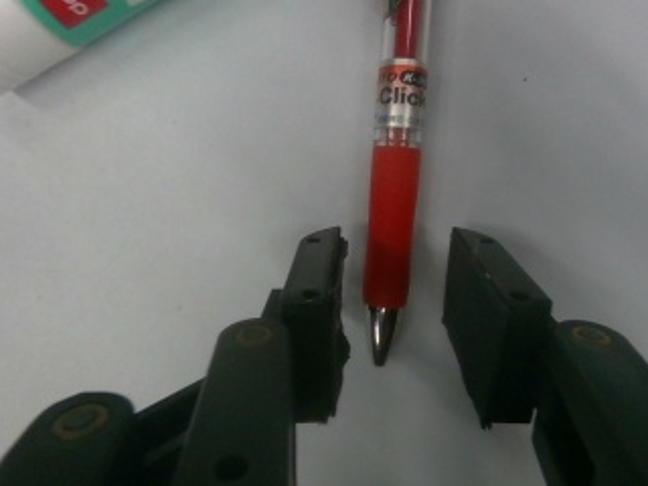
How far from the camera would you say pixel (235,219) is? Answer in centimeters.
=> 11.6 centimeters from the camera.
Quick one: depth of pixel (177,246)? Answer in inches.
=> Approximately 4.6 inches.
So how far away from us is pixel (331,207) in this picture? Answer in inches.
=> I'd say 4.5 inches.
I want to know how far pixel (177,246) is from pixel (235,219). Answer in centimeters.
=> I'd say 1.7 centimeters.
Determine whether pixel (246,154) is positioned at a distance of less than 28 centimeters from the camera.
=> yes
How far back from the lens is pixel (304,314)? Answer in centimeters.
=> 6.6 centimeters.
